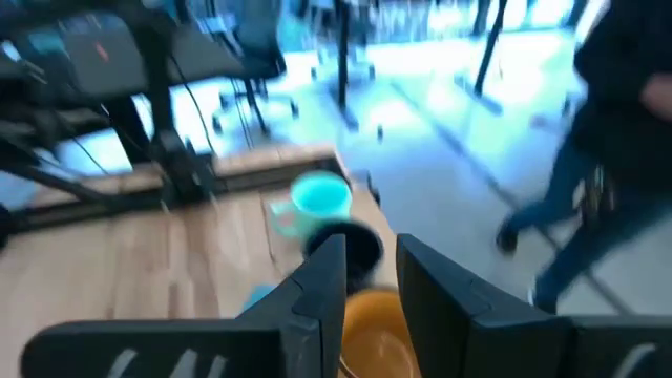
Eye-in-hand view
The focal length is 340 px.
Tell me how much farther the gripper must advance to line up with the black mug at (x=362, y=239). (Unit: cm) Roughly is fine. roughly 32 centimeters
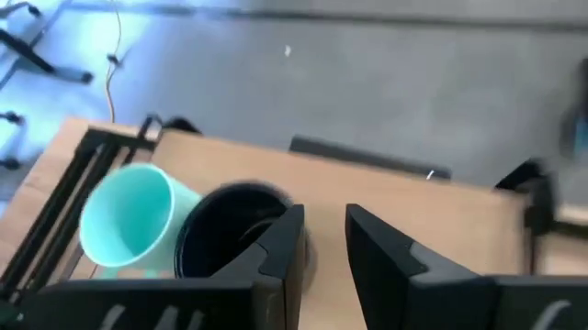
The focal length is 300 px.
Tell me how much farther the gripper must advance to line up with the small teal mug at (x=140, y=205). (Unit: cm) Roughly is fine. roughly 16 centimeters
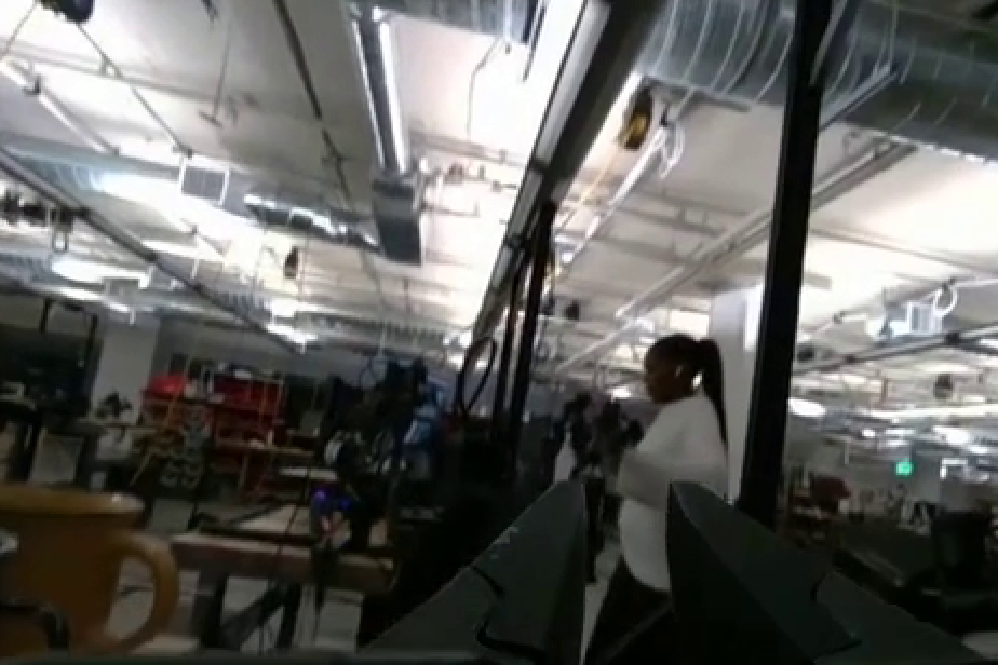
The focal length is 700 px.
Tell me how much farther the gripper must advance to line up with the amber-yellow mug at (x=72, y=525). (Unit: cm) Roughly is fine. roughly 23 centimeters
